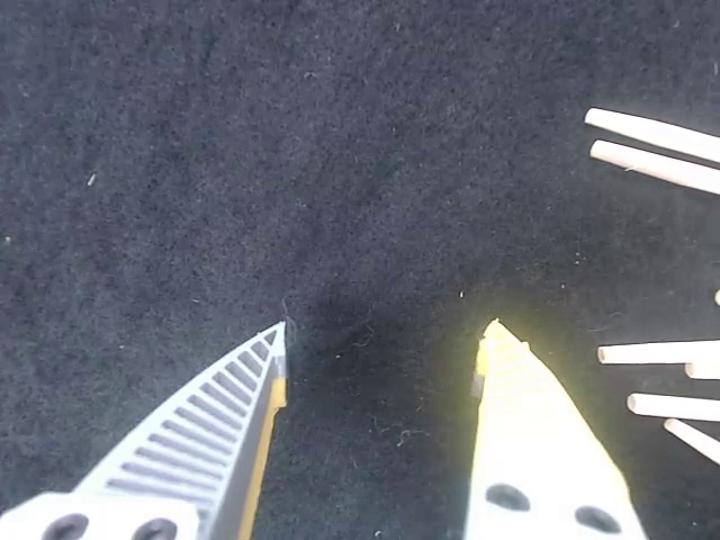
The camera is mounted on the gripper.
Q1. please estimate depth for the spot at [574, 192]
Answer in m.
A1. approx. 0.132 m

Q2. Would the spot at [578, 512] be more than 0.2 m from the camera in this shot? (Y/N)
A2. N

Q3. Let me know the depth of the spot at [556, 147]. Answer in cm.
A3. approx. 13.0 cm

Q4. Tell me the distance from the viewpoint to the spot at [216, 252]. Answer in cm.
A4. approx. 13.0 cm

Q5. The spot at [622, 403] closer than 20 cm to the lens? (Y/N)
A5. Y

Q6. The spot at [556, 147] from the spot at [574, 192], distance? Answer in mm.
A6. approx. 12 mm

